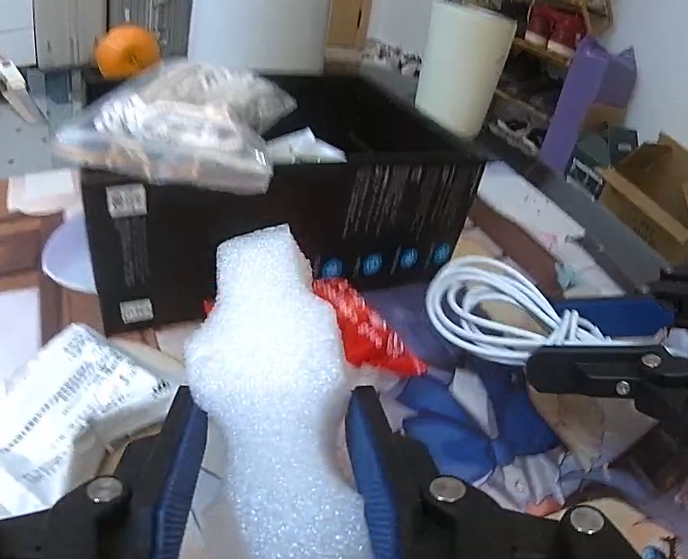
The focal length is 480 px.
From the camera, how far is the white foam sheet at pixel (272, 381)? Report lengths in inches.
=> around 4.2 inches
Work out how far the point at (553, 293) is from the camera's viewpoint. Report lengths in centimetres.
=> around 27.2 centimetres
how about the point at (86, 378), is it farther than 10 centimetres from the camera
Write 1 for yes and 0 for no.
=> 1
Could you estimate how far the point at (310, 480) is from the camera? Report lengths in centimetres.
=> around 10.0 centimetres
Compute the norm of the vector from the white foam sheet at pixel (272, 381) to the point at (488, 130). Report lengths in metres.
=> around 0.467 metres
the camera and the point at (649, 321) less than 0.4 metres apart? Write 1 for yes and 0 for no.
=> 1
